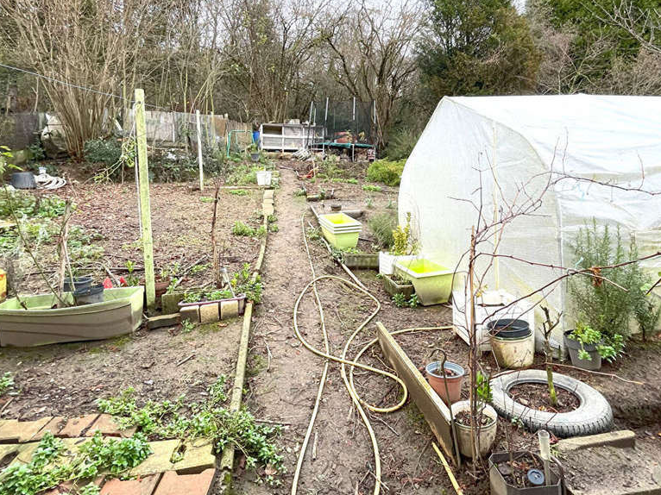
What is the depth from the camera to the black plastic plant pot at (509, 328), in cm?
345.9
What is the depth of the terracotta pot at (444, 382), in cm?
290.2
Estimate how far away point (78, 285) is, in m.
4.00
